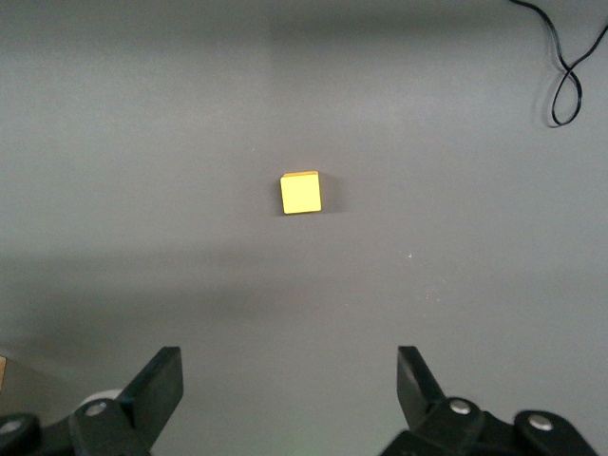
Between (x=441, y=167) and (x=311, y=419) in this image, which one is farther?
(x=311, y=419)

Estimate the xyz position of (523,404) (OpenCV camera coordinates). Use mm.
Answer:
(368, 296, 616)

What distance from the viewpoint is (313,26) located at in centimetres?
49.4

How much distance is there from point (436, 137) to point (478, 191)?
0.335 ft

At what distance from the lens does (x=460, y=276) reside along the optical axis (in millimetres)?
568

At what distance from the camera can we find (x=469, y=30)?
19.30 inches

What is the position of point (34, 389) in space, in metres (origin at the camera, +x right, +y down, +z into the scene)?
(-0.476, 0.281, 0.638)

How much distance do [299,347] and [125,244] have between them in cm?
32.2

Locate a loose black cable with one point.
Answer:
[568,76]

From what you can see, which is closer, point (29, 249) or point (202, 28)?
point (202, 28)

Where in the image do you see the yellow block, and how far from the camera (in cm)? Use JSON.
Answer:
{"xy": [300, 193], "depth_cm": 49.8}

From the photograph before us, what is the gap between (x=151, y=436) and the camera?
4.83 inches

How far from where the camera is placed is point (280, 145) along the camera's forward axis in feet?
1.743

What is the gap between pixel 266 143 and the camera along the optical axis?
531 mm

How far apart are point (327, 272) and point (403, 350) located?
426 millimetres

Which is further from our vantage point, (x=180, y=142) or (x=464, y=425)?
(x=180, y=142)

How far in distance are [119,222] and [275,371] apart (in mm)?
348

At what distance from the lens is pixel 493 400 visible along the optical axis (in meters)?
0.616

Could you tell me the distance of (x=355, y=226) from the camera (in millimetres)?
555
